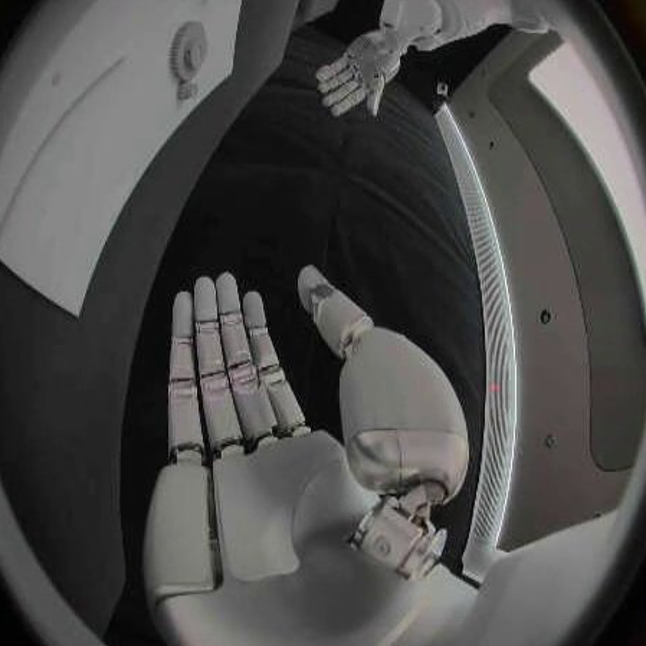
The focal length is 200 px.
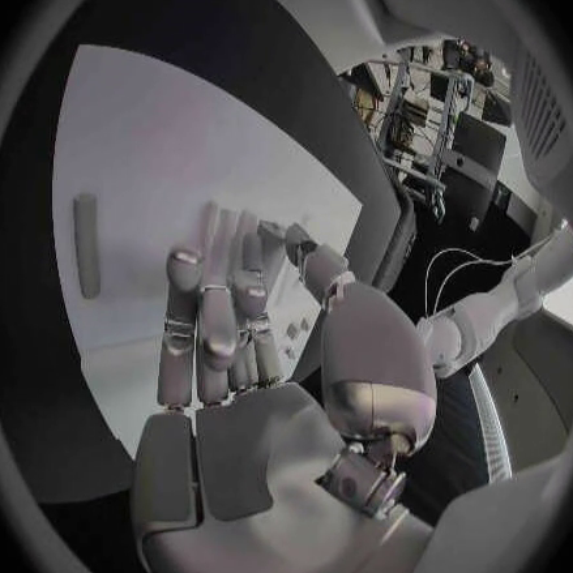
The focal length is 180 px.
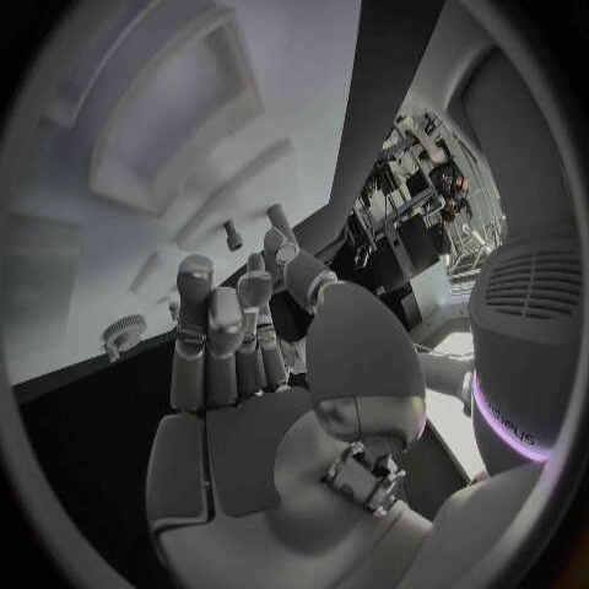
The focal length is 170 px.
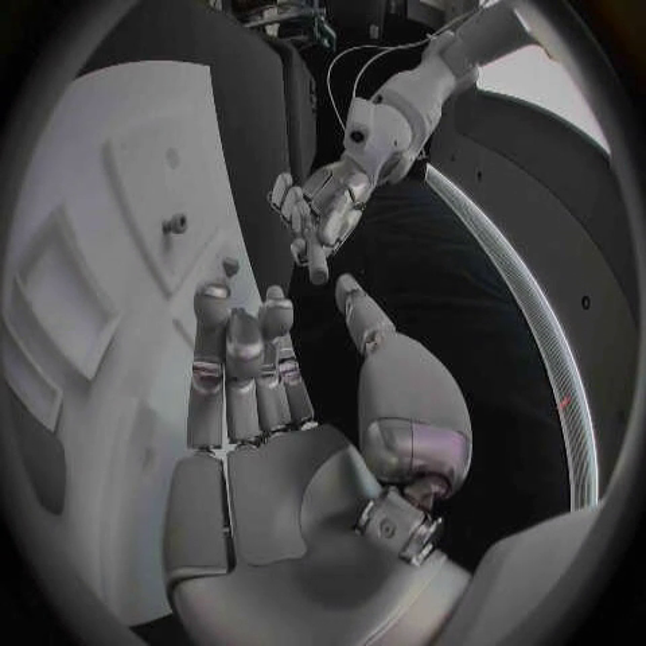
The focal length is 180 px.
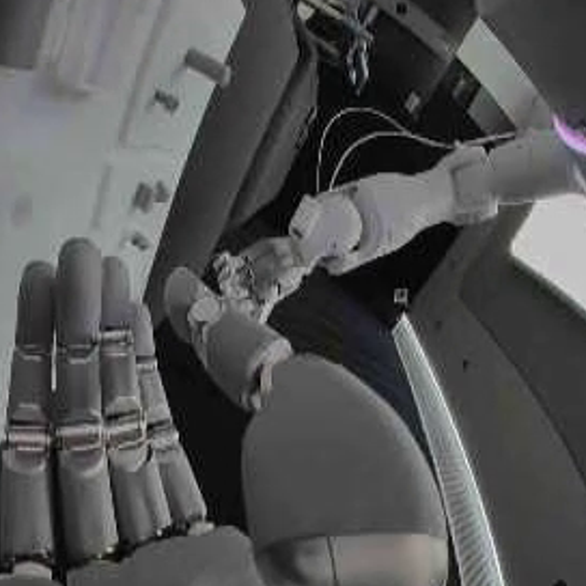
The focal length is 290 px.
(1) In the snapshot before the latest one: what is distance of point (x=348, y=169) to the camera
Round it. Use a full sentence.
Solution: From where the picture was taken, point (x=348, y=169) is about 22 cm away.
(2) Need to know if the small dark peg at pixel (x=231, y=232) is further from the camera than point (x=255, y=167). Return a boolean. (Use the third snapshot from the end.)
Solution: true
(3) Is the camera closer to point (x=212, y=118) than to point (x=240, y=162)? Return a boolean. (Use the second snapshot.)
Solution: true
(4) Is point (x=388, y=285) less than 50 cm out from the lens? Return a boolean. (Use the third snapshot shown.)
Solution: false
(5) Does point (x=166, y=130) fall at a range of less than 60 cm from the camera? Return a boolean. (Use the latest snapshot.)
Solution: true
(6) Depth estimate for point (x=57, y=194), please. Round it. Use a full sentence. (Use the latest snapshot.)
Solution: Point (x=57, y=194) lies at roughly 16 cm from the camera.
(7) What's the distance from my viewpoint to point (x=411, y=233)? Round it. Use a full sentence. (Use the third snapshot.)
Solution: Relative to the camera, point (x=411, y=233) sits at a depth of 95 cm.
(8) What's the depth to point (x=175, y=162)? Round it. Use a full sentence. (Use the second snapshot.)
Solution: Along the camera's viewing axis, point (x=175, y=162) is 9 cm out.
